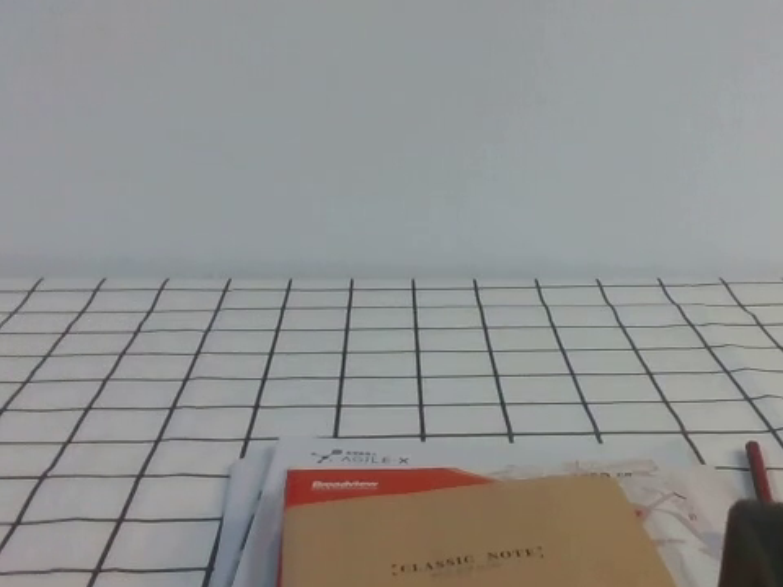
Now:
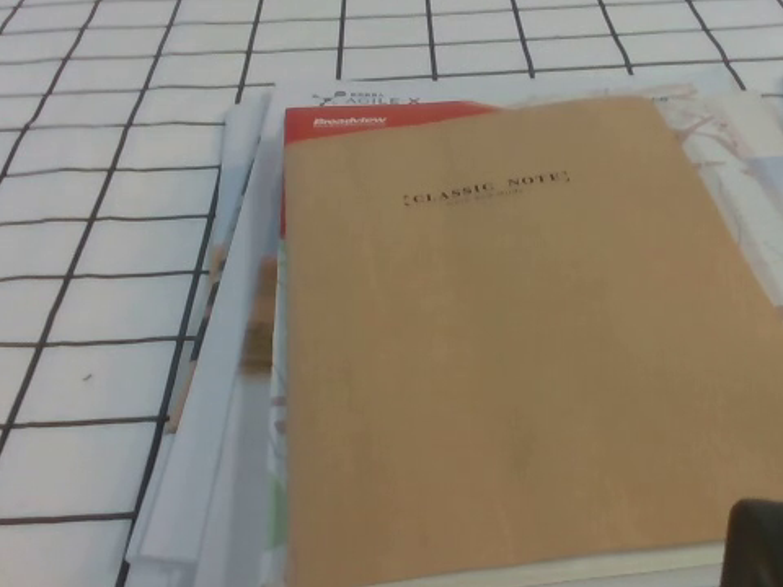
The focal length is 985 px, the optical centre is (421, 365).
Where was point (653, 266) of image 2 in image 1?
out of view
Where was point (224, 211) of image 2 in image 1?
[222, 565]
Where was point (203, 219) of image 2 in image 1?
[201, 572]
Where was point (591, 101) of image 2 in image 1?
[562, 478]
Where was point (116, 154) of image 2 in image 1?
[126, 504]
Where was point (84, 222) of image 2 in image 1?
[89, 573]
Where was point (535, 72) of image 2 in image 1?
[514, 436]
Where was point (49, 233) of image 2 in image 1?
[55, 584]
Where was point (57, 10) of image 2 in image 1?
[84, 361]
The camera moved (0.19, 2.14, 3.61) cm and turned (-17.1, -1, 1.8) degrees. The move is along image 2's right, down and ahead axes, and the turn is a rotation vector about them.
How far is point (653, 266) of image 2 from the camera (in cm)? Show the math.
Same point in image 1: out of view, so can't triangulate
Depth by eye ≈ 30.3 cm
